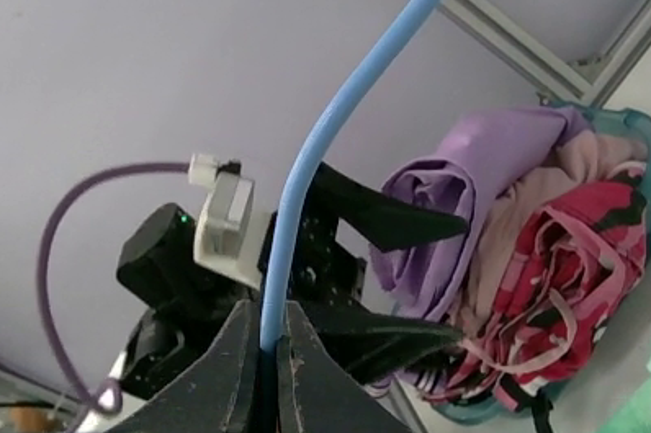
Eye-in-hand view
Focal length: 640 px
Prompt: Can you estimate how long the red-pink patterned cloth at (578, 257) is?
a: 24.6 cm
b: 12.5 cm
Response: a

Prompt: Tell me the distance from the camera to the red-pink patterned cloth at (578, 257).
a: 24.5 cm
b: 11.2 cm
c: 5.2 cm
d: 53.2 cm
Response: d

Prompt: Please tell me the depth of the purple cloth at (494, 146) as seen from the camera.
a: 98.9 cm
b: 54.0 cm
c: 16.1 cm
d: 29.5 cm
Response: b

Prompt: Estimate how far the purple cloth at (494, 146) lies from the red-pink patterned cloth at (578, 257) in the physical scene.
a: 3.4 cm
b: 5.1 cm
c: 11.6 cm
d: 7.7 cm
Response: c

